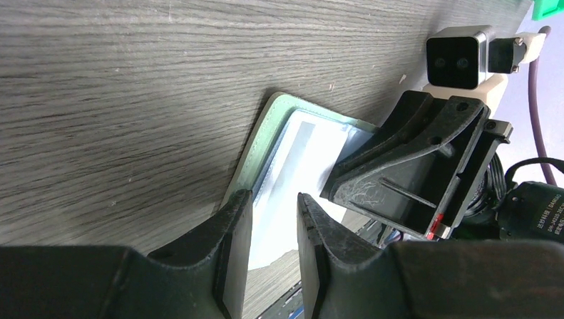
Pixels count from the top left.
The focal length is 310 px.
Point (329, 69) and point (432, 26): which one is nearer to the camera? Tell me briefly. Point (329, 69) is closer to the camera.
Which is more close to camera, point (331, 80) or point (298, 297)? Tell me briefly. Going with point (331, 80).
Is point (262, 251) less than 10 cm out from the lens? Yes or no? No.
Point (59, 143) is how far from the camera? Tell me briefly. Roughly 7.8 cm from the viewpoint.
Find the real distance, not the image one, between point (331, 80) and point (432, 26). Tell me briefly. approx 13.3 cm
